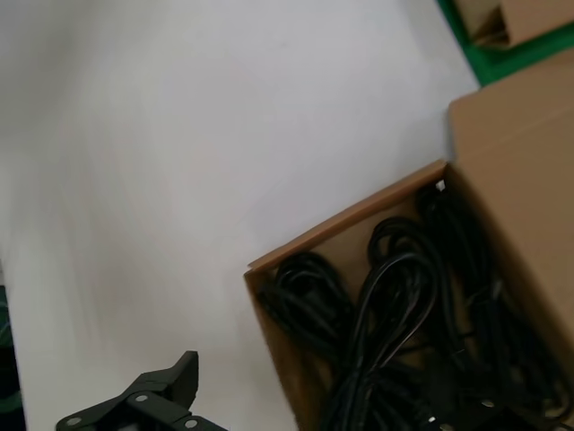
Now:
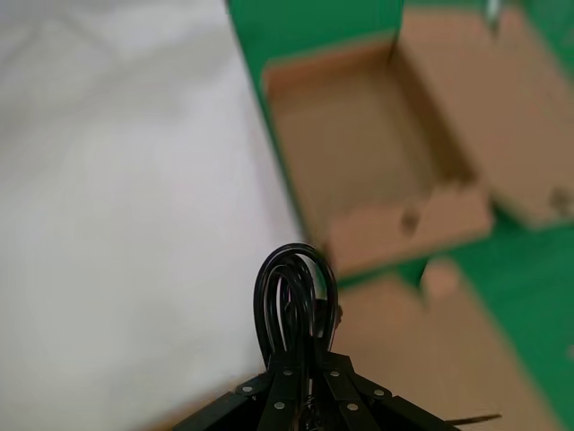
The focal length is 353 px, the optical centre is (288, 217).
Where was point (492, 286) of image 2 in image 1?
out of view
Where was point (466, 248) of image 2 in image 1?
out of view
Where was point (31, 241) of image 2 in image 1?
[154, 93]
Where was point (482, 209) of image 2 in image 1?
out of view
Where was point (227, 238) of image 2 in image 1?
[355, 50]
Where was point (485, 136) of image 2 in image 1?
out of view
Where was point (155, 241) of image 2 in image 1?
[275, 70]
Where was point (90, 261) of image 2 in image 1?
[213, 102]
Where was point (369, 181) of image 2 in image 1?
out of view
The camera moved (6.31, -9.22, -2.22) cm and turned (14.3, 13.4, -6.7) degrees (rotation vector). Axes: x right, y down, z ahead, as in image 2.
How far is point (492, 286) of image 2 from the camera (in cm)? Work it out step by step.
Match in image 1: out of view, so can't triangulate
Estimated depth: about 38.3 cm
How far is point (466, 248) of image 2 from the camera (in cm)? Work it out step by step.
Match in image 1: out of view, so can't triangulate
Estimated depth: about 39.8 cm
